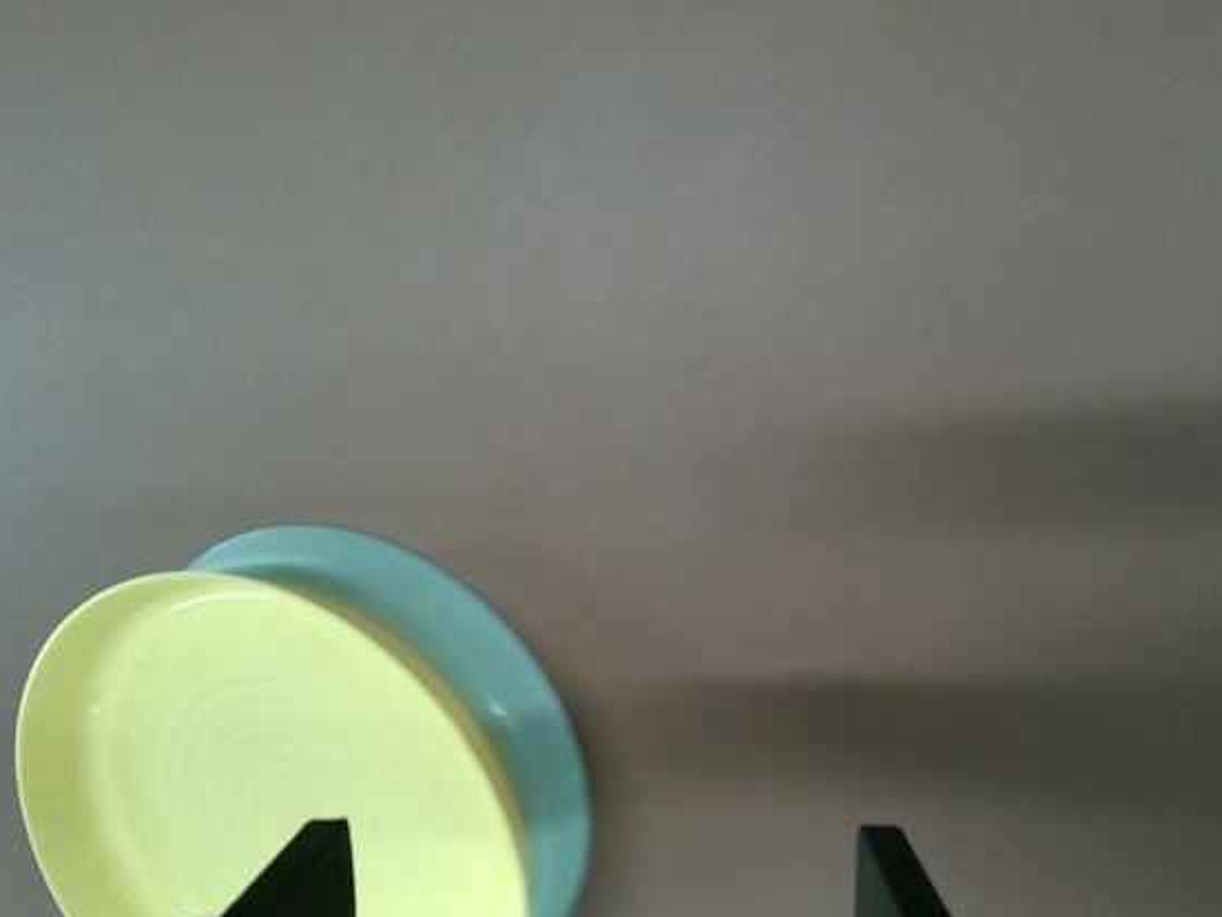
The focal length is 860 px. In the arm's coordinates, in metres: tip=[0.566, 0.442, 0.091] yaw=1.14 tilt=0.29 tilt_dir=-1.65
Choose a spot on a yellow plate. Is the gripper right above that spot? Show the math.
Yellow plate: at (206, 714)
Going straight down, the gripper lands at: (720, 669)
Error right in the image ≈ -0.171 m
Error up in the image ≈ -0.023 m
Image right, in the arm's axes = (cos(yaw), sin(yaw)) = (cos(1.14), sin(1.14)) = (0.418, 0.909)
Image up, in the arm's axes = (-sin(yaw), cos(yaw)) = (-0.909, 0.418)
Move = error right × image right + error up × image up = -0.171 × (0.418, 0.909) + (-0.023) × (-0.909, 0.418) = (-0.051, -0.165) m
Goal = tip + move = (0.566, 0.442) + (-0.051, -0.165) = (0.515, 0.277) m
Distance to move = √((-0.051)² + (-0.165)²) = 0.173 m
Lined up (within 0.02 m)? 0.173 ≥ 0.02, so no
